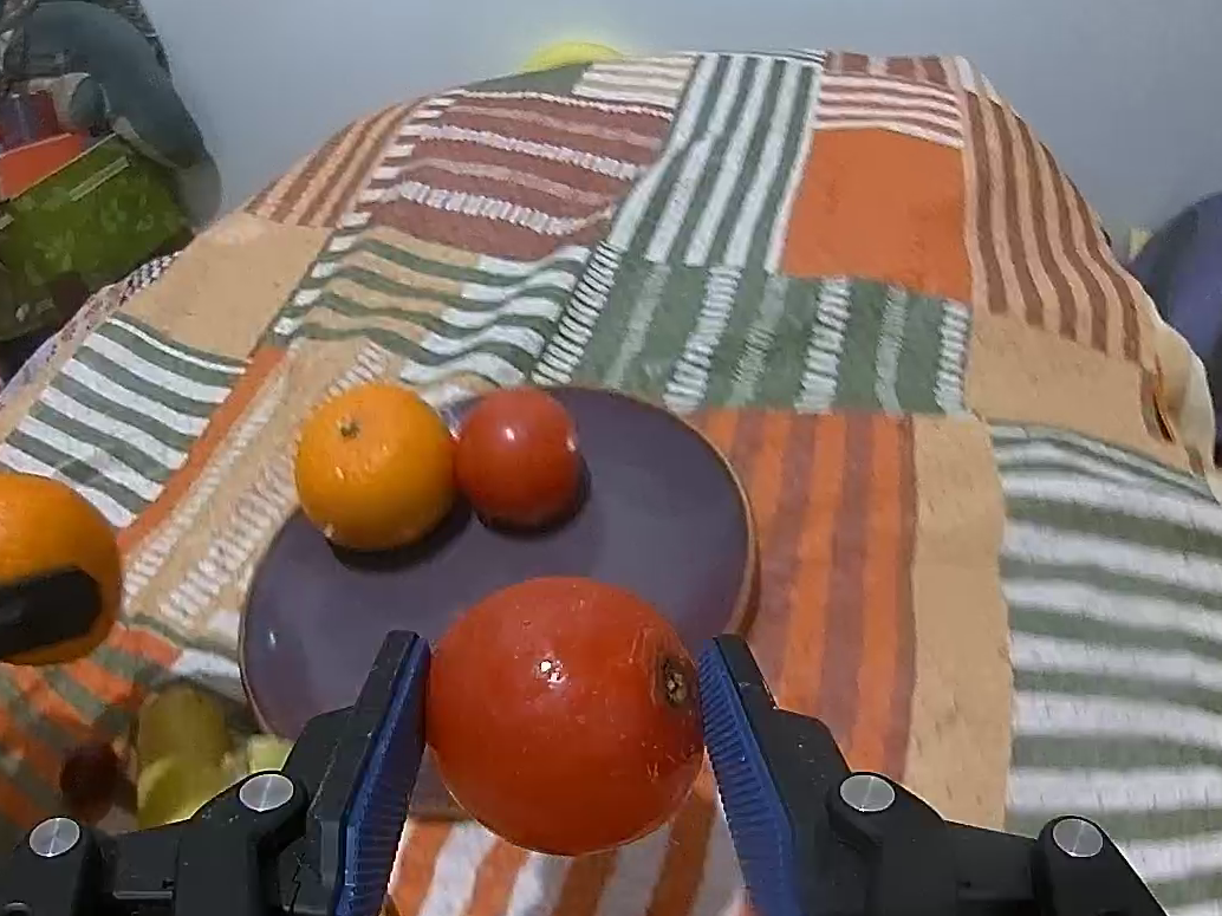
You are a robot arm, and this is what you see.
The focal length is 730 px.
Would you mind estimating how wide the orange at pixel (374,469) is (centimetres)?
Approximately 6.3 cm.
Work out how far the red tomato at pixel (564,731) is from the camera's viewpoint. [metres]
Depth: 0.099 m.
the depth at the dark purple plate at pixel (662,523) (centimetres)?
It's about 25.9 cm away.
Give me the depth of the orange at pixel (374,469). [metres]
Roughly 0.261 m from the viewpoint.
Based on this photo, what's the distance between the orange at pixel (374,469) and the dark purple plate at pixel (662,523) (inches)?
My estimate is 4.2 in.
